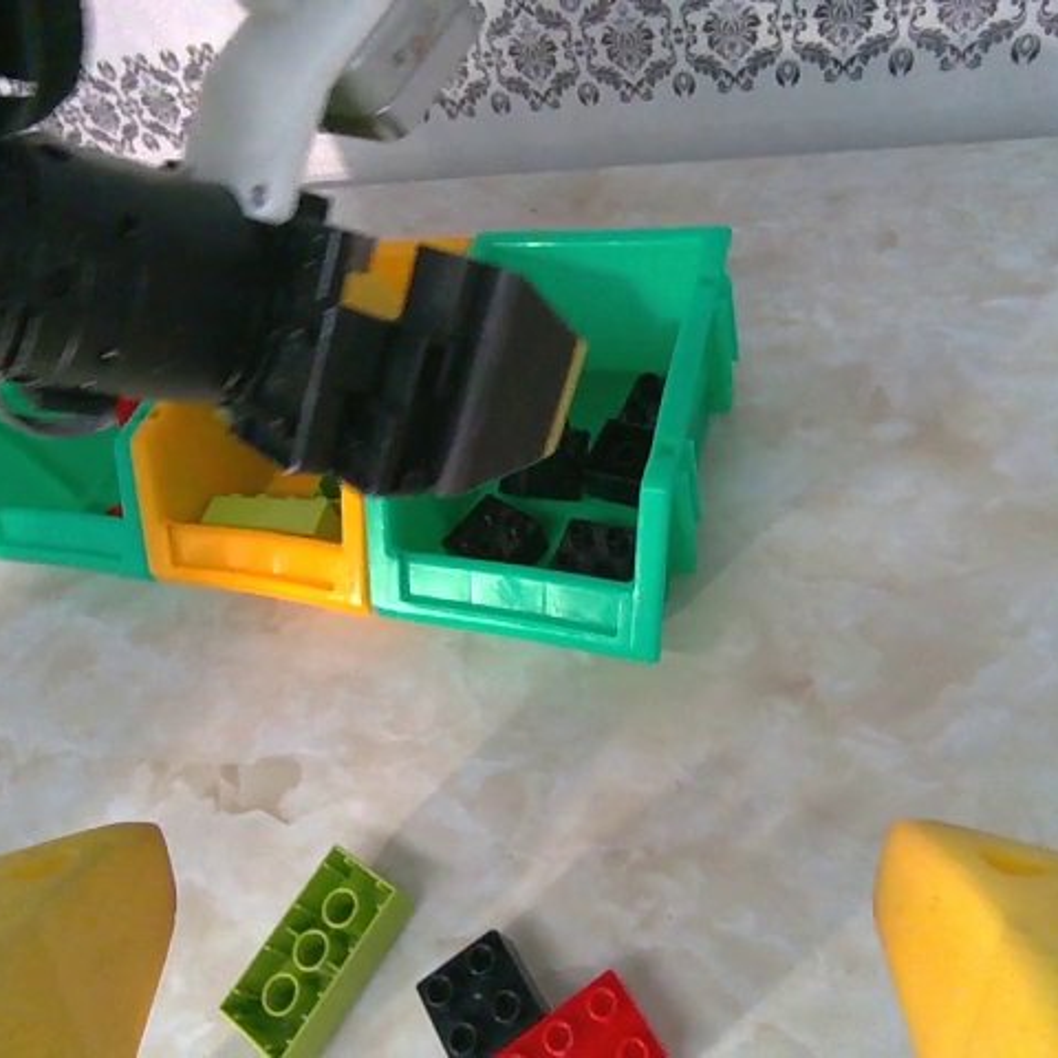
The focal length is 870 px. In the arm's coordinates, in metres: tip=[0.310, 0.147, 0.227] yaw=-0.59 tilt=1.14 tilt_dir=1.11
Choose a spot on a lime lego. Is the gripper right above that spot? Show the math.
Lime lego: pixel (316, 953)
Where the gripper would land: below the image
Error right in the image ≈ -0.133 m
Error up in the image ≈ 0.044 m
Image right, in the arm's axes = (cos(yaw), sin(yaw)) = (cos(-0.59), sin(-0.59)) = (0.831, -0.556)
Image up, in the arm's axes = (-sin(yaw), cos(yaw)) = (0.556, 0.831)
Move = error right × image right + error up × image up = -0.133 × (0.831, -0.556) + 0.044 × (0.556, 0.831) = (-0.086, 0.111) m
Goal = tip + move = (0.310, 0.147) + (-0.086, 0.111) = (0.224, 0.258) m
Length of the move = √((-0.086)² + 0.111²) = 0.140 m
Lined up (within 0.02 m)? 0.140 ≥ 0.02, so no
